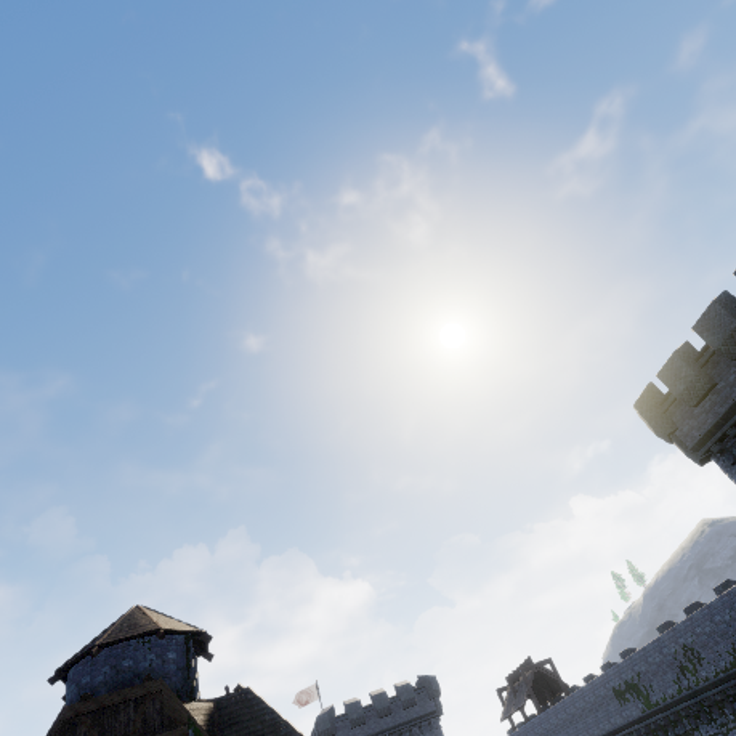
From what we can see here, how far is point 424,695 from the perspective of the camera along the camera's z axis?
5001 cm

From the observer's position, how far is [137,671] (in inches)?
815

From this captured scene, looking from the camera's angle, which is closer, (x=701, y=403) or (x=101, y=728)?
(x=101, y=728)

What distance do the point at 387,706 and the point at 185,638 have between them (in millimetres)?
33513

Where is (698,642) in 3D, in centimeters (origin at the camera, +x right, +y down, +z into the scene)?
(1586, 1313, 2570)

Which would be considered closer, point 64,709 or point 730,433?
point 64,709

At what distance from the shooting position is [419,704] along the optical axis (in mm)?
49391

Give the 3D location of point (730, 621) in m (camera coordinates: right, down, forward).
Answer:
(16.21, 11.29, 23.92)

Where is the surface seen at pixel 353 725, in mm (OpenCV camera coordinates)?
(-1418, 31748, 47177)

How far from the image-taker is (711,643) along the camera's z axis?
2505 cm

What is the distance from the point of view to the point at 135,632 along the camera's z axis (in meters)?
21.6

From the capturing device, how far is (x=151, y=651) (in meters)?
21.3

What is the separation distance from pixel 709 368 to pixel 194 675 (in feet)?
84.0

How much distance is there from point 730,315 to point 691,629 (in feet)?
55.2

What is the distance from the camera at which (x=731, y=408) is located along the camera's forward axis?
19053mm

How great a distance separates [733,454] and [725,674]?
1203cm

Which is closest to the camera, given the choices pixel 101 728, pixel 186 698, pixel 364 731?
pixel 101 728

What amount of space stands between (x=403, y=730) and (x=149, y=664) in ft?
119

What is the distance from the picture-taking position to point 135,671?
20693mm

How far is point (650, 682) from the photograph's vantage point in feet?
95.1

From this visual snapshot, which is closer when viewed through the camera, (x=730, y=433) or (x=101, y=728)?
(x=101, y=728)

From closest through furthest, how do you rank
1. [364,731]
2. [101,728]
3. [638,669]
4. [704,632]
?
[101,728]
[704,632]
[638,669]
[364,731]

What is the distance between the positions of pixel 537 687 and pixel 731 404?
36963mm
